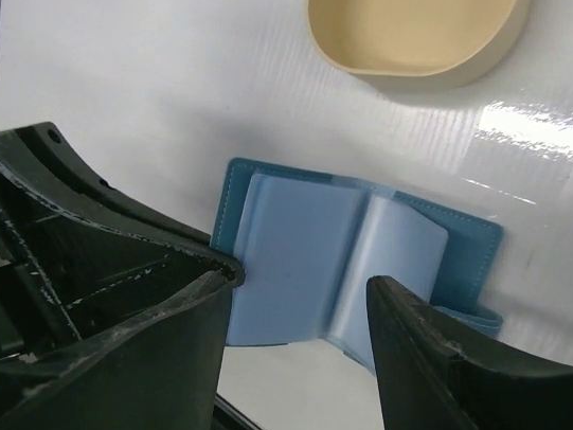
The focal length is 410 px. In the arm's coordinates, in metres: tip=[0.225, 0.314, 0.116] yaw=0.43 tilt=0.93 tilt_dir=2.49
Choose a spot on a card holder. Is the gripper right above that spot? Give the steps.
Card holder: pixel (310, 233)
Where the gripper would land: (388, 257)
Gap right in the picture ≈ -0.030 m
Gap up in the picture ≈ 0.013 m
Picture right, in the arm's axes = (cos(yaw), sin(yaw)) = (cos(0.43), sin(0.43)) = (0.909, 0.417)
Picture up, in the arm's axes = (-sin(yaw), cos(yaw)) = (-0.417, 0.909)
Move = gap right * picture right + gap up * picture up = -0.030 * (0.909, 0.417) + 0.013 * (-0.417, 0.909) = (-0.033, -0.001) m
Target = tip + move = (0.225, 0.314) + (-0.033, -0.001) = (0.192, 0.313) m
Distance to move = sqrt((-0.033)^2 + (-0.001)^2) = 0.033 m
Lined up (within 0.02 m)? 0.033 >= 0.02, so no
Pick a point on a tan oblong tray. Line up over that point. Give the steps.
Tan oblong tray: pixel (440, 31)
Where the gripper would land: (388, 257)
Gap right in the picture ≈ 0.020 m
Gap up in the picture ≈ 0.120 m
Picture right, in the arm's axes = (cos(yaw), sin(yaw)) = (cos(0.43), sin(0.43)) = (0.909, 0.417)
Picture up, in the arm's axes = (-sin(yaw), cos(yaw)) = (-0.417, 0.909)
Move = gap right * picture right + gap up * picture up = 0.020 * (0.909, 0.417) + 0.120 * (-0.417, 0.909) = (-0.032, 0.117) m
Target = tip + move = (0.225, 0.314) + (-0.032, 0.117) = (0.193, 0.431) m
Distance to move = sqrt((-0.032)^2 + 0.117^2) = 0.121 m
Lined up before the move (within 0.02 m)? 0.121 >= 0.02, so no
